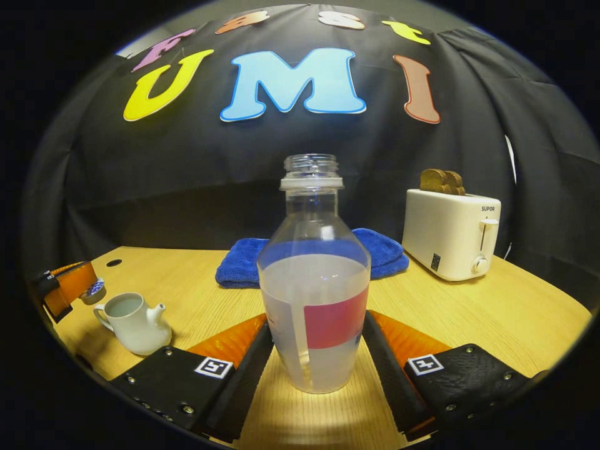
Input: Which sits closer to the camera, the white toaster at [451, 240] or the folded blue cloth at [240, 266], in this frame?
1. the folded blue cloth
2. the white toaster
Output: 2.
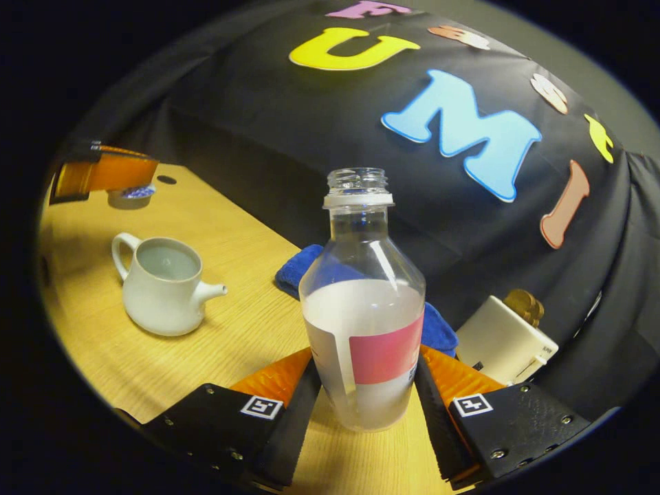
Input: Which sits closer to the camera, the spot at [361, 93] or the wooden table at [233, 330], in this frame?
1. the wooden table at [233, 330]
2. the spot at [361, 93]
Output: 1.
